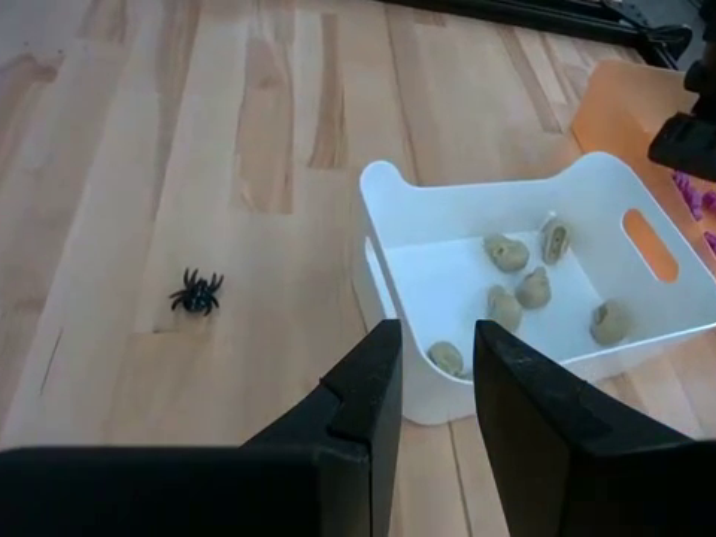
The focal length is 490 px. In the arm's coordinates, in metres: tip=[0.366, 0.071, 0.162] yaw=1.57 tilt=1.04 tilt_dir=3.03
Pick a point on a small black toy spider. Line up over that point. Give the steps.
Small black toy spider: at (197, 299)
Going straight down, the gripper lands at: (358, 512)
Error right in the picture ≈ -0.102 m
Error up in the picture ≈ 0.108 m
Picture right, in the arm's axes = (cos(yaw), sin(yaw)) = (cos(1.57), sin(1.57)) = (0.001, 1.000)
Picture up, in the arm's axes = (-sin(yaw), cos(yaw)) = (-1.000, 0.001)
Move = error right × picture right + error up × picture up = -0.102 × (0.001, 1.000) + 0.108 × (-1.000, 0.001) = (-0.108, -0.102) m
New position = tip + move = (0.366, 0.071) + (-0.108, -0.102) = (0.258, -0.031) m
Distance to move = √((-0.108)² + (-0.102)²) = 0.149 m
Lined up before the move (within 0.02 m)? 0.149 ≥ 0.02, so no
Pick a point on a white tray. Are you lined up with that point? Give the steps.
White tray: at (425, 275)
Going straight down, the gripper lands at: (358, 512)
Error right in the picture ≈ 0.037 m
Error up in the picture ≈ 0.148 m
Picture right, in the arm's axes = (cos(yaw), sin(yaw)) = (cos(1.57), sin(1.57)) = (0.001, 1.000)
Picture up, in the arm's axes = (-sin(yaw), cos(yaw)) = (-1.000, 0.001)
Move = error right × picture right + error up × picture up = 0.037 × (0.001, 1.000) + 0.148 × (-1.000, 0.001) = (-0.148, 0.037) m
New position = tip + move = (0.366, 0.071) + (-0.148, 0.037) = (0.218, 0.108) m
Distance to move = √((-0.148)² + 0.037²) = 0.153 m
Lined up (within 0.02 m)? 0.153 ≥ 0.02, so no
